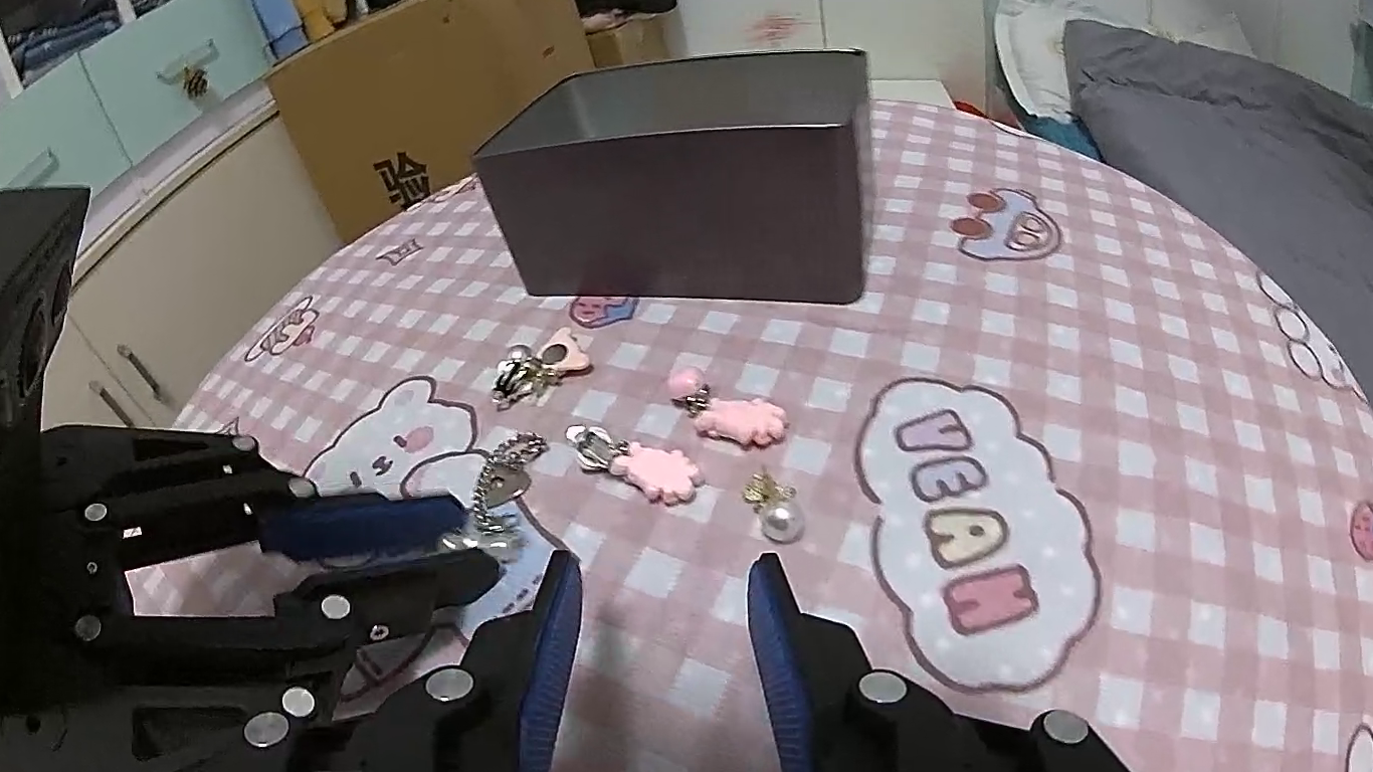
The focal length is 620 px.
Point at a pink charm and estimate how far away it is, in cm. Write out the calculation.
Position in the image: (754, 420)
Opposite edges: (667, 387), (781, 439)
Apparent size = √((781 − 667)² + (439 − 387)²) = 125 px
Physical size ≈ 3.8 cm
Depth = focal length × physical size / apparent size = 620 × 3.8 / 125 = 18.8 cm
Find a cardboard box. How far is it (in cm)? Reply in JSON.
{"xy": [391, 103], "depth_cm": 76.5}
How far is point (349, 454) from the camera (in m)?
0.212
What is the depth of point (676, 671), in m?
0.134
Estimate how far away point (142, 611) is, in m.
0.177
